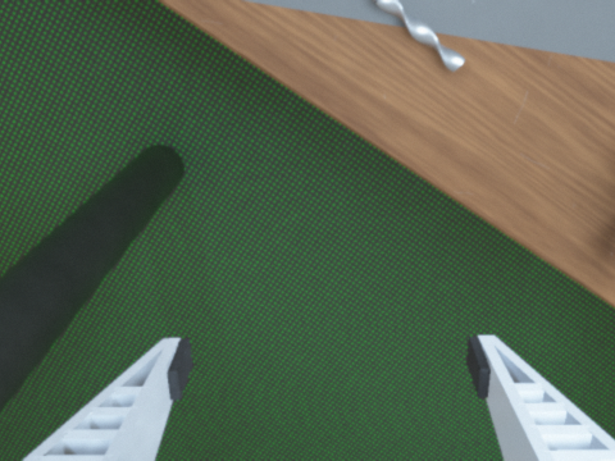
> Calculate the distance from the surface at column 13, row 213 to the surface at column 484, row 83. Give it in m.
About 1.173 metres.
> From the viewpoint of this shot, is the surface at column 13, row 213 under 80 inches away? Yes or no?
Yes.
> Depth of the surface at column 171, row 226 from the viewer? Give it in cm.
About 130.9 centimetres.
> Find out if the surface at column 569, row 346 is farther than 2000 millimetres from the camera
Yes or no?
No.
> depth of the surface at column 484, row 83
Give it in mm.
About 361 millimetres.
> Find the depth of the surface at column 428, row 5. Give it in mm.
About 347 millimetres.
